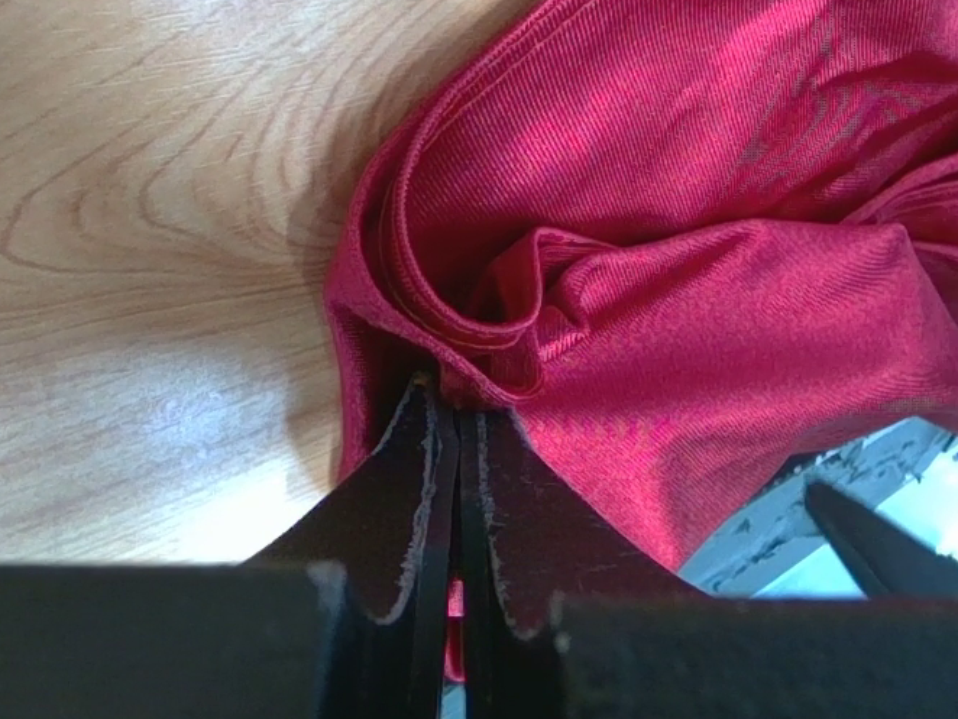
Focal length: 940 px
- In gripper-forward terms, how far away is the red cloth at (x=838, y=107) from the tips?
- 46 millimetres.
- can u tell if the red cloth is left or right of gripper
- Right.
